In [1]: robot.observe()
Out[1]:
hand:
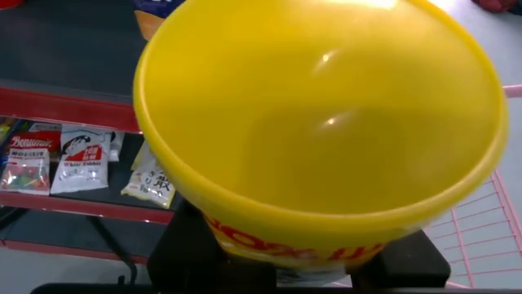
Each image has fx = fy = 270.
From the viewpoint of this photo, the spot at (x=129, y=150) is 0.761 metres away.
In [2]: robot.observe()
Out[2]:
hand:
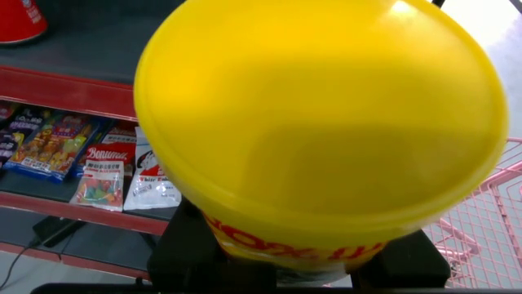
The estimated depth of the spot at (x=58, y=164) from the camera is 0.666 metres.
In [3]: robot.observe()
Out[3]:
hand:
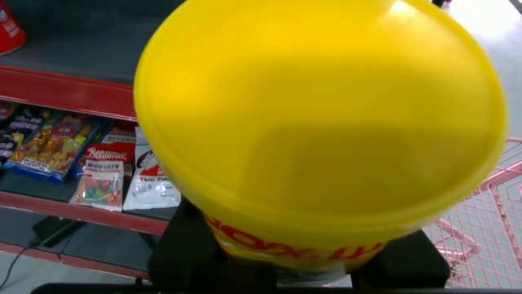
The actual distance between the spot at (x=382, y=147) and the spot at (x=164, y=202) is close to 0.647 metres.
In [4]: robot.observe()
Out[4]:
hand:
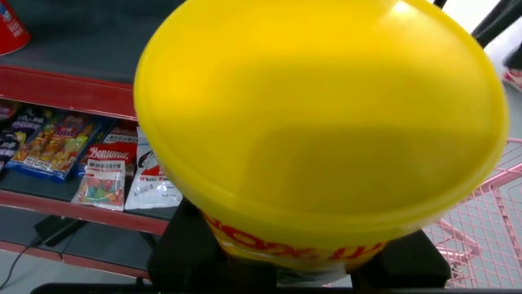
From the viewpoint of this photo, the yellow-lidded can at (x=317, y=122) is 0.055 metres away.
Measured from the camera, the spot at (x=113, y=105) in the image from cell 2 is 0.292 metres away.
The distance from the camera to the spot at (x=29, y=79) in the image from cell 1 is 0.339 metres.
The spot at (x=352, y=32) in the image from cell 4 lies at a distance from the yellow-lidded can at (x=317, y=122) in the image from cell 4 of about 0.028 metres.
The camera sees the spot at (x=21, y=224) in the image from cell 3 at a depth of 0.966 metres.
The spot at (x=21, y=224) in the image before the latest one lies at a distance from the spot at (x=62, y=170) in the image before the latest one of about 0.537 metres.
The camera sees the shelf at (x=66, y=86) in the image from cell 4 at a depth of 0.295 metres.
